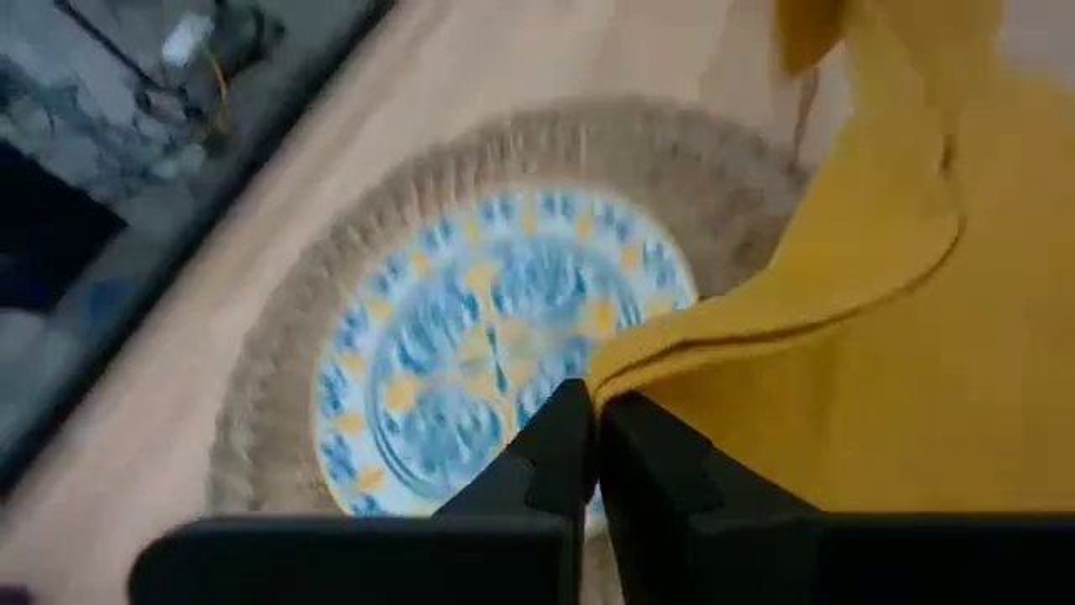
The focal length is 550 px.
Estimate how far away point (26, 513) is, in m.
0.37
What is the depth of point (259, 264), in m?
0.42
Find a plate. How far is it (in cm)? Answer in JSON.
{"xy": [487, 305], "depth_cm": 30.4}
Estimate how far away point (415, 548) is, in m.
0.03
